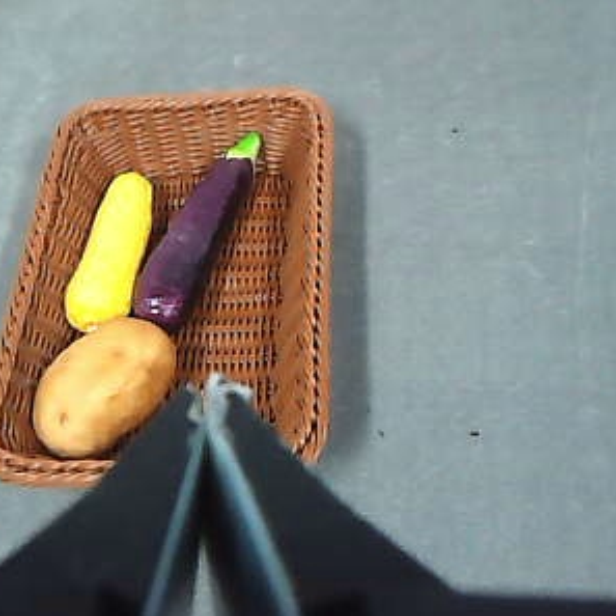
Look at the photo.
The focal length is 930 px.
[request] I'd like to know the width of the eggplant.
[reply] 1.4 inches
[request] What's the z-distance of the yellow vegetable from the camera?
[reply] 23.1 inches
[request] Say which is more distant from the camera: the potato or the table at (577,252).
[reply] the table
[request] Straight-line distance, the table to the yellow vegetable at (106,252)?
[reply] 11.9 inches
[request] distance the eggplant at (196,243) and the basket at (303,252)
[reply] 2.7 inches
